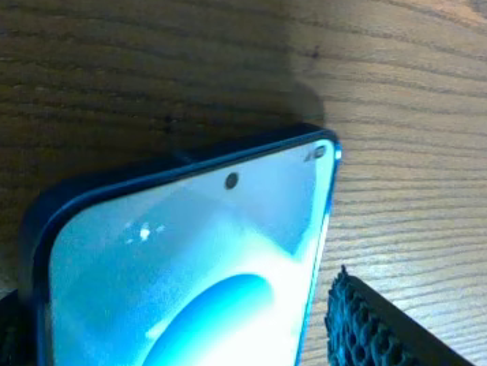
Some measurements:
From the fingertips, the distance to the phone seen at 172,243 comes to 21 mm.
